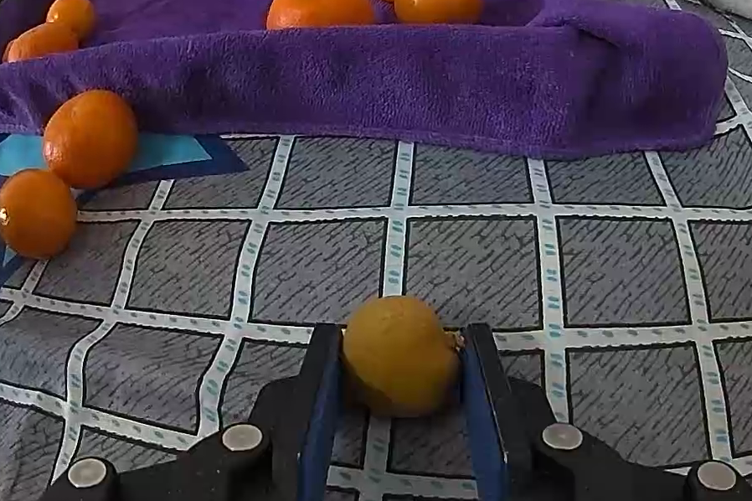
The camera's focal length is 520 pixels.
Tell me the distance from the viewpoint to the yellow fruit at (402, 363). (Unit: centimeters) 10.4 cm
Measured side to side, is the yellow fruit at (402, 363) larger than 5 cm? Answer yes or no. No
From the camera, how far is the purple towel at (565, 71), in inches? 5.9 in
